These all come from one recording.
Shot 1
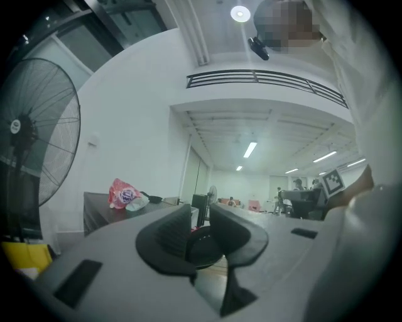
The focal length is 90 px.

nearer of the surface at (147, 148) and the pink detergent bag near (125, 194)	The pink detergent bag near (125, 194).
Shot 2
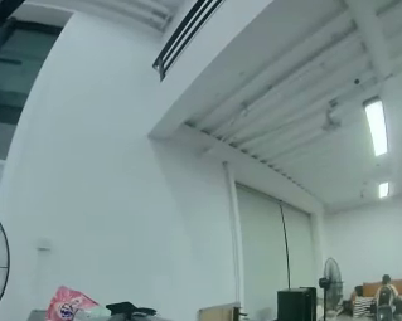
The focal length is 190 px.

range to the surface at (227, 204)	7.8 ft.
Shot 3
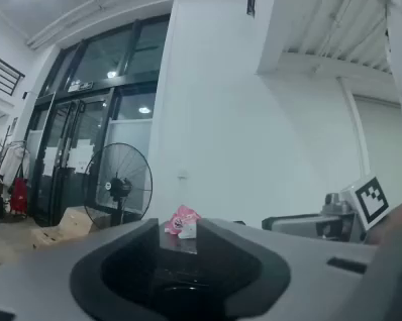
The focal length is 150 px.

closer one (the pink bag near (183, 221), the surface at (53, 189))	The pink bag near (183, 221).
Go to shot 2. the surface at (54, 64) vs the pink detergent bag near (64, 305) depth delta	3.9 ft.
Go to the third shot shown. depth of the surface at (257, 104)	5.0 ft.
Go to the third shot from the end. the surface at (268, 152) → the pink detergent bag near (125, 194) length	13.9 ft.
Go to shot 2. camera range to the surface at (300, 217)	14.5 ft.
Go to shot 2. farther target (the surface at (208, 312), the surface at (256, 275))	The surface at (256, 275).
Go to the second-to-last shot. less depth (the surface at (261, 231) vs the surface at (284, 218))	The surface at (261, 231).
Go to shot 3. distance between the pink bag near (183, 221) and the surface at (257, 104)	4.4 ft.
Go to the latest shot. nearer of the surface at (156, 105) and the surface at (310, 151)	The surface at (310, 151).
